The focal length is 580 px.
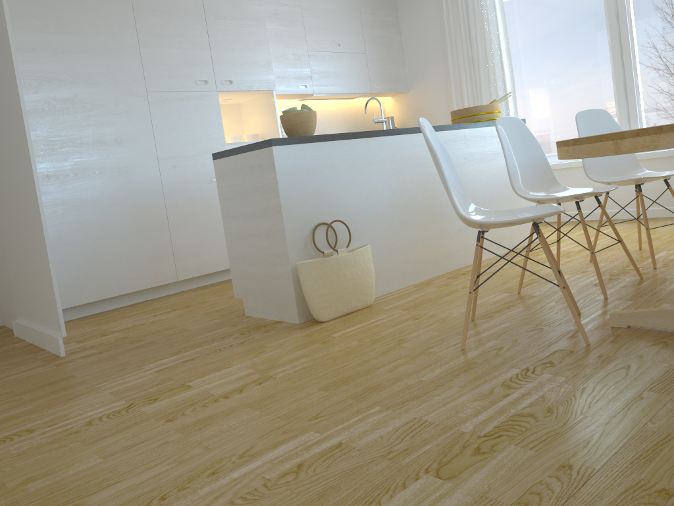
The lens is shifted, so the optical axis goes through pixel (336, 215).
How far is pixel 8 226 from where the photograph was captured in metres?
3.53

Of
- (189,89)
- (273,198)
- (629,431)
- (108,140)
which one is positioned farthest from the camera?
(189,89)

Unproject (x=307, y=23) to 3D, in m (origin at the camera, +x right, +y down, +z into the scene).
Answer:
(-0.29, -1.88, 5.69)

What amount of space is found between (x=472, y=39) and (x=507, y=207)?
7.48 feet

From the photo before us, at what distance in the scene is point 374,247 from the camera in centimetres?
336

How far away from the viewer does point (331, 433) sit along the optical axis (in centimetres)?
165

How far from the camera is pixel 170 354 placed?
274 cm

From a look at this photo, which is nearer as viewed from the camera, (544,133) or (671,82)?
(671,82)

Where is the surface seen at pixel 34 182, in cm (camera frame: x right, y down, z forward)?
(-154, -17, 297)

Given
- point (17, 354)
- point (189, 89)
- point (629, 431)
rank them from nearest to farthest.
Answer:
1. point (629, 431)
2. point (17, 354)
3. point (189, 89)

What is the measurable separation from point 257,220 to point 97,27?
7.04 ft

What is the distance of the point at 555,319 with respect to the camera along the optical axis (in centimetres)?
242

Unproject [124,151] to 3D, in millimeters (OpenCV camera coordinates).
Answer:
(-1547, -473, 4245)

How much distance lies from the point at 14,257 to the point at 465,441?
3095 millimetres

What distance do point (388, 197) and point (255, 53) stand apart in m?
2.28

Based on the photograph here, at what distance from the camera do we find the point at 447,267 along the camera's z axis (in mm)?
3783

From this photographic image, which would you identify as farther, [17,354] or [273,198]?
[17,354]

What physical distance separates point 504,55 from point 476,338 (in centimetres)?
401

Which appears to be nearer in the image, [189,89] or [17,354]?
[17,354]

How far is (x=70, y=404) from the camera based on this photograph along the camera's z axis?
2226 mm

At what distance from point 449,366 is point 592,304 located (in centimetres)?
91

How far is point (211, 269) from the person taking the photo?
15.3ft

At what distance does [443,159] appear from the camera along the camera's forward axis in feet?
8.03
